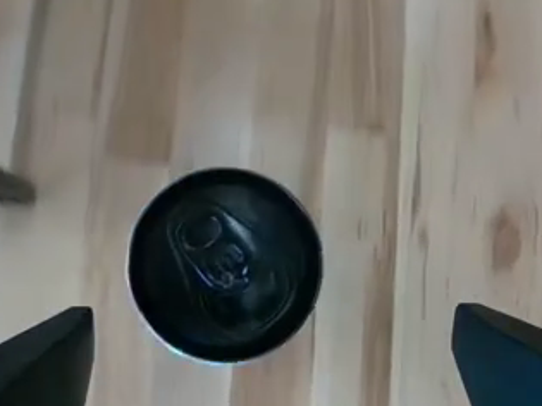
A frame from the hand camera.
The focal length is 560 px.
From the lens, the surface at (117, 303) is about 292 millimetres away.
The photo places the surface at (432, 394) at a depth of 308 millimetres.
The direct distance between the surface at (432, 394) and the surface at (67, 0) works out to 302 millimetres.
From where the picture was taken, the surface at (55, 250) is about 293 millimetres away.
The depth of the surface at (98, 209) is 300 millimetres.
Between the surface at (57, 215) and the surface at (98, 209), the distance is 23 millimetres.
The camera's distance to the surface at (369, 55) comes out to 336 millimetres.
The photo places the surface at (57, 215) at a depth of 296 millimetres.
